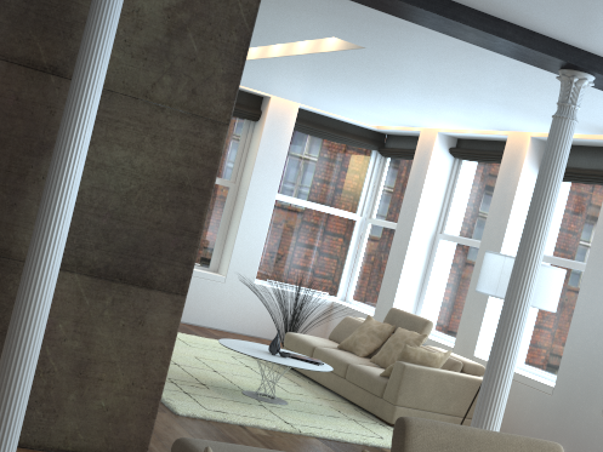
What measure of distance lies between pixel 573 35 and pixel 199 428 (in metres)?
3.61

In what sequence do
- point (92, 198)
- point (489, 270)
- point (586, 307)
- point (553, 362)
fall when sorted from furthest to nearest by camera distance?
point (553, 362)
point (586, 307)
point (489, 270)
point (92, 198)

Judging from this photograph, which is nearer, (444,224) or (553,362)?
(553,362)

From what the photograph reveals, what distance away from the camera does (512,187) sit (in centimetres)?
1111

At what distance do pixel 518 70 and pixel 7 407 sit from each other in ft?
14.1

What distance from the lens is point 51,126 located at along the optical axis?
5.72 m

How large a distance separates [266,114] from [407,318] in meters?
3.77

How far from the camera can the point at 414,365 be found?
31.1 feet

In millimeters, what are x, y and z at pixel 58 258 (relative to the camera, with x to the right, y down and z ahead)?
(-1247, 169, 5526)

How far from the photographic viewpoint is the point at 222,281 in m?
13.5

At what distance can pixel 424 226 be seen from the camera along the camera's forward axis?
12777 millimetres

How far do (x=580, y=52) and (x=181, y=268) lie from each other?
2.72 m

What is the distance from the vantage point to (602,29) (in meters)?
5.92

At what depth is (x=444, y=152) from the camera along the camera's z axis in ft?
41.9

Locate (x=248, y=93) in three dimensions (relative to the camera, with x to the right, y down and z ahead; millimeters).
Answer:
(-673, -1665, 13609)

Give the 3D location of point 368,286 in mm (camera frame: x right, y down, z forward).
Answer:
(873, 795, 14060)

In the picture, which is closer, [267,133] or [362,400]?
[362,400]

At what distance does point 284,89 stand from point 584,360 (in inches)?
187

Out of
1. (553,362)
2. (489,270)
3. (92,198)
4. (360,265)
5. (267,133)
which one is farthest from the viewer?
(360,265)

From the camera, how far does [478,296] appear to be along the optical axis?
11200 mm

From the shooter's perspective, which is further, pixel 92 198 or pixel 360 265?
pixel 360 265

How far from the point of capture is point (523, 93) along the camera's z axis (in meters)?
8.60

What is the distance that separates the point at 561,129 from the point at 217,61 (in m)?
2.20
